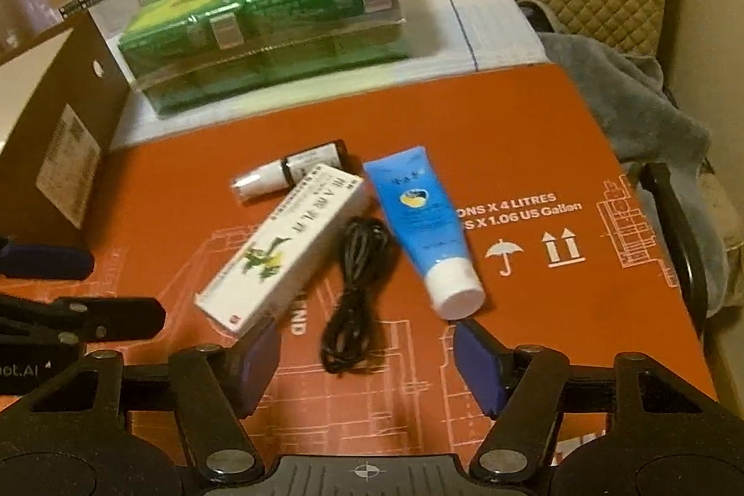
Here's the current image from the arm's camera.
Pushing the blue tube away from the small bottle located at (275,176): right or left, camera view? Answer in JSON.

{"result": "right"}

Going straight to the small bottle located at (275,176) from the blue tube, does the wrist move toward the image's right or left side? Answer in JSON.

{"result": "left"}

